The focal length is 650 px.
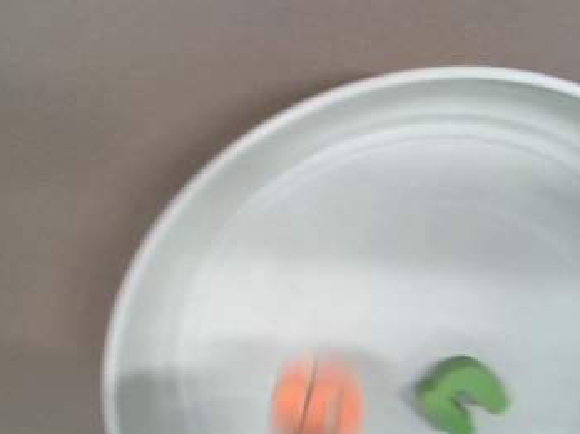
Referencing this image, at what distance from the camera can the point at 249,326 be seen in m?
0.203

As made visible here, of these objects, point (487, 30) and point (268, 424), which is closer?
point (487, 30)

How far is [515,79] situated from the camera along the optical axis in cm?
16.1

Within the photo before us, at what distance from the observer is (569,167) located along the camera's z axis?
18.2 cm

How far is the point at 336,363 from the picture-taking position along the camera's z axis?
0.206m

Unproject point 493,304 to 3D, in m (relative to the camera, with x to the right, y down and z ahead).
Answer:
(0.065, 0.028, 0.199)

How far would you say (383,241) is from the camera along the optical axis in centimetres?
19.5

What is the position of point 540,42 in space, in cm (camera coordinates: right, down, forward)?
(7.2, -5.0, 18.3)

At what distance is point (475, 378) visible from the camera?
200 mm

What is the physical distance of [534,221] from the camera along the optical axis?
19.1 cm

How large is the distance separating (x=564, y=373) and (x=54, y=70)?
182 mm

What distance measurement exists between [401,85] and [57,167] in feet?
0.337

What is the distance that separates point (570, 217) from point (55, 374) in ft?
0.561

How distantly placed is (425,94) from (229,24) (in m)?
0.058

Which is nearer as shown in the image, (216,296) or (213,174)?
(213,174)

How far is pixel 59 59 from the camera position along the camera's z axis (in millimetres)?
189

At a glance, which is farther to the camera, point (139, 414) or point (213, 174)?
point (139, 414)

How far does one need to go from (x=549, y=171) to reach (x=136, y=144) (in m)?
0.120

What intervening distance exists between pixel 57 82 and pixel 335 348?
11.3 cm

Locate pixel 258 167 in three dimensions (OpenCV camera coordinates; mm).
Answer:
(-8, -13, 178)

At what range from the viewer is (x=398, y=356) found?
20.5 cm
